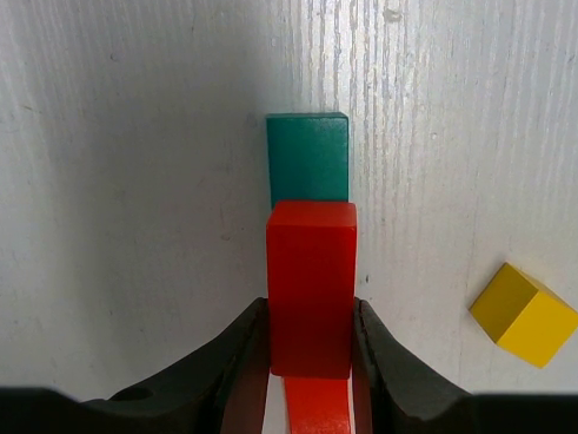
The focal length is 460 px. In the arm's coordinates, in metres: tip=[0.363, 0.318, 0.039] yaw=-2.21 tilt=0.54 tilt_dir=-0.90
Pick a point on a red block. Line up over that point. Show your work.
Red block: pixel (311, 284)
Going straight down, the gripper lands at: (312, 309)
Gap right in the image ≈ -0.002 m
Gap up in the image ≈ 0.015 m
Image right, in the arm's axes = (cos(yaw), sin(yaw)) = (cos(-2.21), sin(-2.21)) = (-0.597, -0.803)
Image up, in the arm's axes = (-sin(yaw), cos(yaw)) = (0.803, -0.597)
Move = gap right · image right + gap up · image up = -0.002 · (-0.597, -0.803) + 0.015 · (0.803, -0.597) = (0.013, -0.007) m
New position = tip + move = (0.363, 0.318) + (0.013, -0.007) = (0.376, 0.311) m
Distance to move = √(0.013² + (-0.007)²) = 0.015 m
Lined up before moving (within 0.02 m)? 0.015 < 0.02, so yes
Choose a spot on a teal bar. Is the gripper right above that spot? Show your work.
Teal bar: pixel (307, 157)
Going straight down, the gripper lands at: (312, 309)
Gap right in the image ≈ 0.000 m
Gap up in the image ≈ 0.046 m
Image right, in the arm's axes = (cos(yaw), sin(yaw)) = (cos(-2.21), sin(-2.21)) = (-0.597, -0.803)
Image up, in the arm's axes = (-sin(yaw), cos(yaw)) = (0.803, -0.597)
Move = gap right · image right + gap up · image up = 0.000 · (-0.597, -0.803) + 0.046 · (0.803, -0.597) = (0.037, -0.027) m
New position = tip + move = (0.363, 0.318) + (0.037, -0.027) = (0.400, 0.291) m
Distance to move = √(0.037² + (-0.027)²) = 0.046 m
Lined up (within 0.02 m)? 0.046 ≥ 0.02, so no
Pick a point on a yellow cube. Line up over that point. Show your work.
Yellow cube: pixel (525, 314)
Going straight down, the gripper lands at: (312, 309)
Gap right in the image ≈ 0.076 m
Gap up in the image ≈ -0.008 m
Image right, in the arm's axes = (cos(yaw), sin(yaw)) = (cos(-2.21), sin(-2.21)) = (-0.597, -0.803)
Image up, in the arm's axes = (-sin(yaw), cos(yaw)) = (0.803, -0.597)
Move = gap right · image right + gap up · image up = 0.076 · (-0.597, -0.803) + (-0.008) · (0.803, -0.597) = (-0.052, -0.056) m
New position = tip + move = (0.363, 0.318) + (-0.052, -0.056) = (0.311, 0.262) m
Distance to move = √((-0.052)² + (-0.056)²) = 0.076 m
Lined up before moving (within 0.02 m)? 0.076 ≥ 0.02, so no
